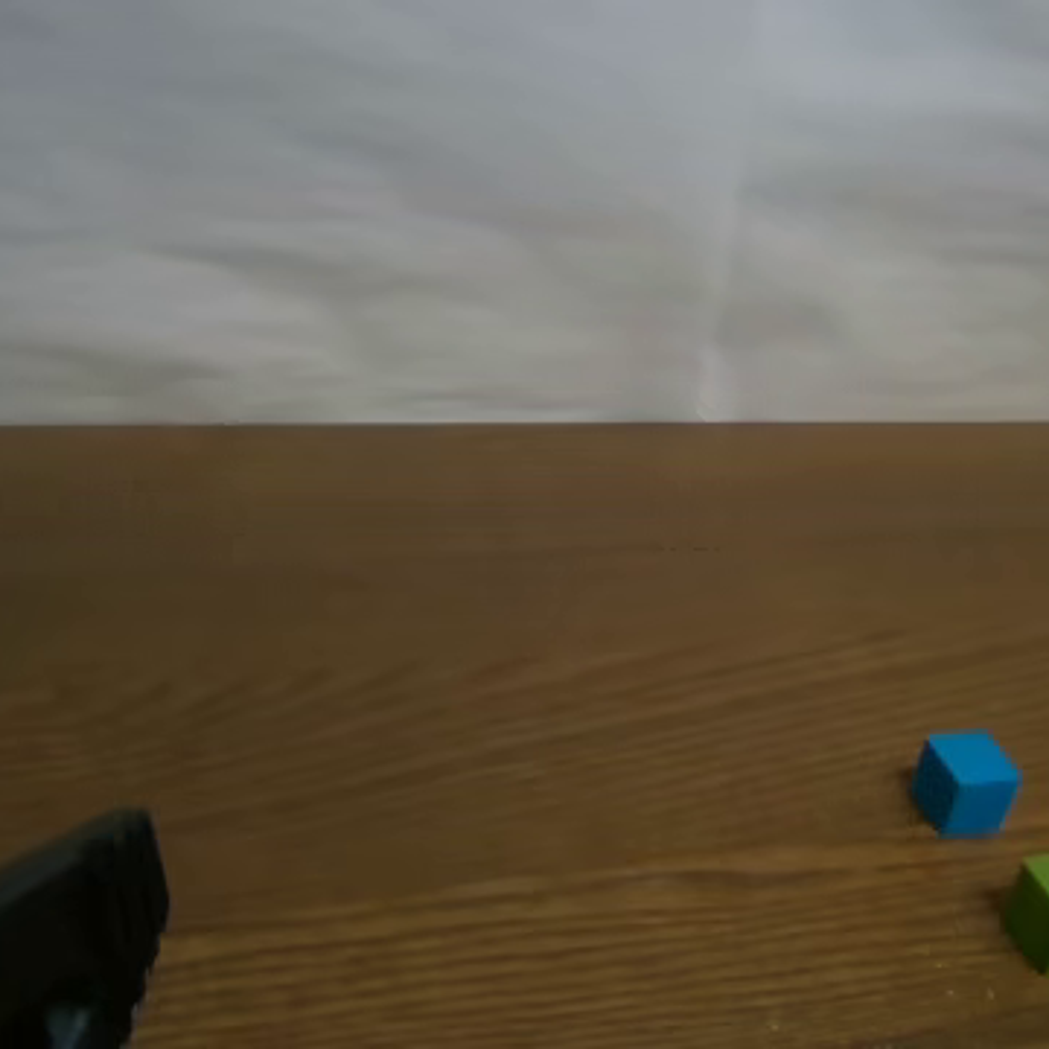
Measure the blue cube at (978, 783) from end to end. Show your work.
Actual size ≈ 4.1 cm
Edge pixels: (910, 783), (1021, 783)
Size in pixels = 1021 − 910 = 111 px
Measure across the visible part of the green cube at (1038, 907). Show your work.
Actual size ≈ 3.7 cm
Edge pixels: (1038, 855), (1038, 971)
Size in pixels = 971 − 855 = 116 px
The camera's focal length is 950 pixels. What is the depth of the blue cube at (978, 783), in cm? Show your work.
Distance from the camera = focal length × actual size ÷ size in pixels = 950 × 4.1 ÷ 111 = 35.1 cm
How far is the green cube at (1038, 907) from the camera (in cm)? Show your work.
Distance from the camera = focal length × actual size ÷ size in pixels = 950 × 3.7 ÷ 116 = 30.3 cm
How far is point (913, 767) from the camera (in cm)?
38.8
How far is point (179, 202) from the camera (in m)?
0.538
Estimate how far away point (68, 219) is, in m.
0.529
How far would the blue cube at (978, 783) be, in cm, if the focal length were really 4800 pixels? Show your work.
Distance from the camera = focal length × actual size ÷ size in pixels = 4800 × 4.1 ÷ 111 = 177.3 cm
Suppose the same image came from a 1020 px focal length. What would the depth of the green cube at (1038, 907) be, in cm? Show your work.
Distance from the camera = focal length × actual size ÷ size in pixels = 1020 × 3.7 ÷ 116 = 32.5 cm
